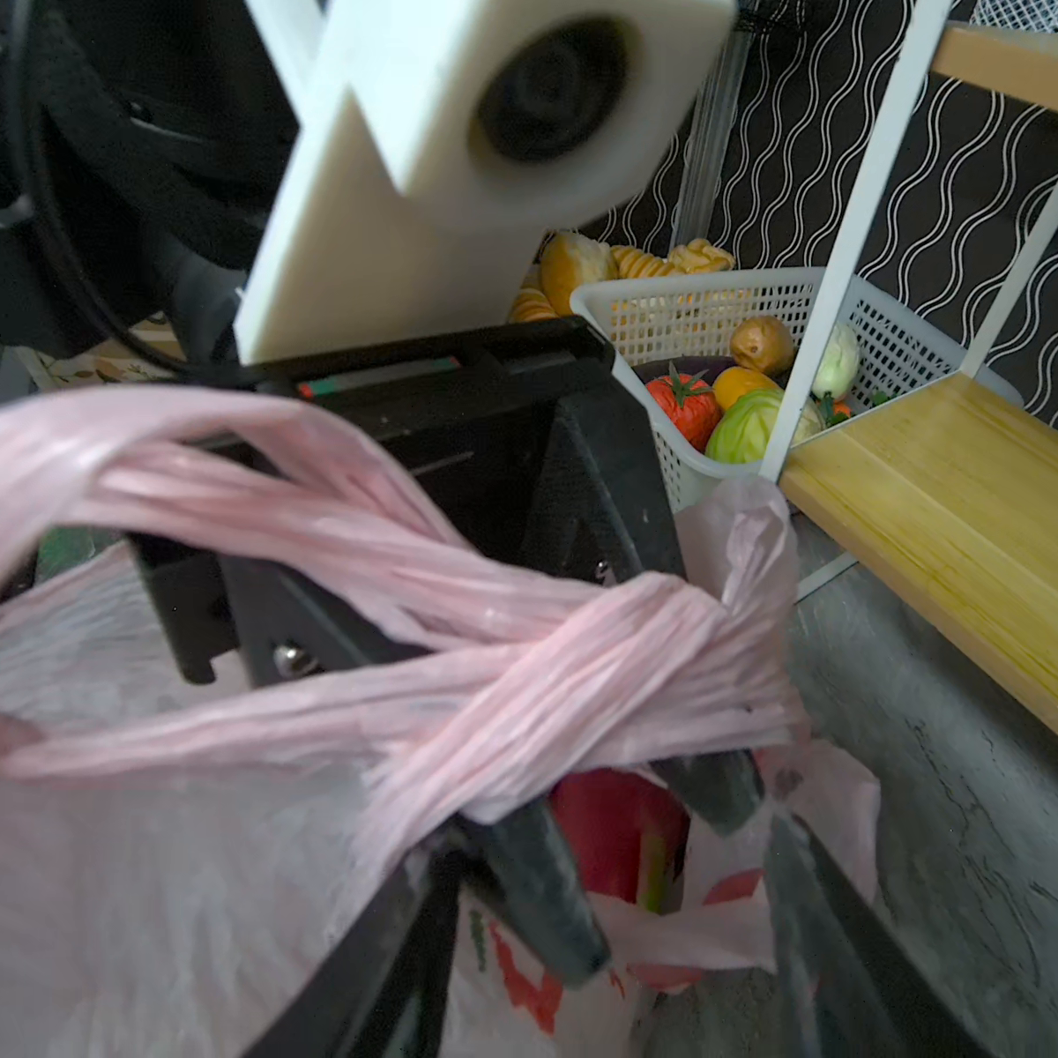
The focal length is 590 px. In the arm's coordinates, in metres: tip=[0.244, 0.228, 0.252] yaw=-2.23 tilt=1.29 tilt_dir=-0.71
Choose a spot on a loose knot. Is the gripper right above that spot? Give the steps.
Loose knot: pixel (576, 680)
Spot straight below the gripper: (554, 977)
Offset right in the picture: about -0.009 m, after correcting for the viewing angle (in raw pixels, the point is right of the landing spot)
Offset up in the picture: about 0.012 m
Picture right, in the arm's axes = (cos(yaw), sin(yaw)) = (cos(-2.23), sin(-2.23)) = (-0.612, -0.790)
Picture up, in the arm's axes = (-sin(yaw), cos(yaw)) = (0.790, -0.612)
Move = offset right * picture right + offset up * picture up = -0.009 * (-0.612, -0.790) + 0.012 * (0.790, -0.612) = (0.015, 0.000) m
Target = tip + move = (0.244, 0.228) + (0.015, 0.000) = (0.259, 0.228) m
Length of the move = sqrt(0.015^2 + 0.000^2) = 0.015 m
Lined up (within 0.02 m)? 0.015 < 0.02, so yes
